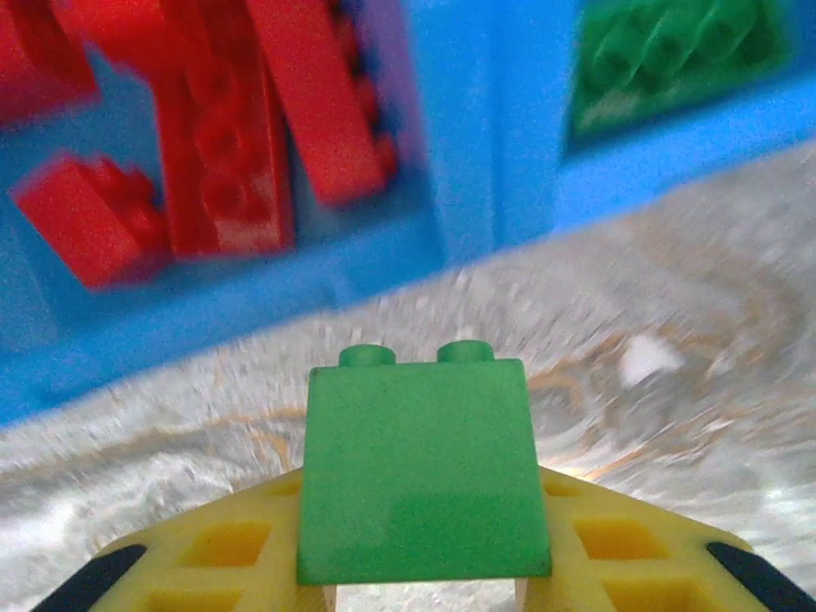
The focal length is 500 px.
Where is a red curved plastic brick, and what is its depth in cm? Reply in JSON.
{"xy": [92, 211], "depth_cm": 13.3}
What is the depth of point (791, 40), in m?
0.142
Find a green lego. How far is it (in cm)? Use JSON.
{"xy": [423, 485], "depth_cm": 6.8}
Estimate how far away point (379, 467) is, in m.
0.069
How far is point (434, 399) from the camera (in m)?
0.074
